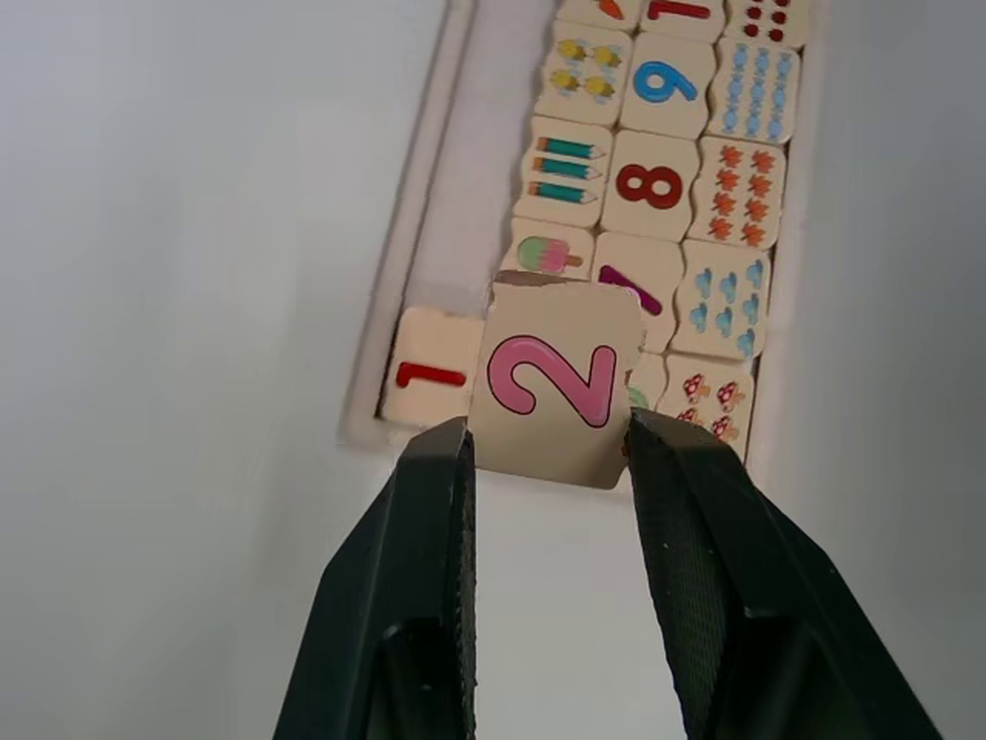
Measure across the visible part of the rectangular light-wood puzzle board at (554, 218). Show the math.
Physical span: about 13.1 cm
Edge pixels: (397, 203), (802, 244)
Span in the image = sqrt((802 - 397)^2 + (244 - 203)^2) = 407 px
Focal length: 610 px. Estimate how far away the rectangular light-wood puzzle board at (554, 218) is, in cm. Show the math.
Distance from the camera = focal length * physical span / span in the image = 610 * 13.1 / 407 = 19.6 cm
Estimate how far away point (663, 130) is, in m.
0.198
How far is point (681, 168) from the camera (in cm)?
19.5
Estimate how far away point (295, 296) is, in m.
0.194
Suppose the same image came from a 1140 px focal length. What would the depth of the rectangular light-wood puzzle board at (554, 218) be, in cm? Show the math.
Distance from the camera = focal length * physical span / span in the image = 1140 * 13.1 / 407 = 36.7 cm
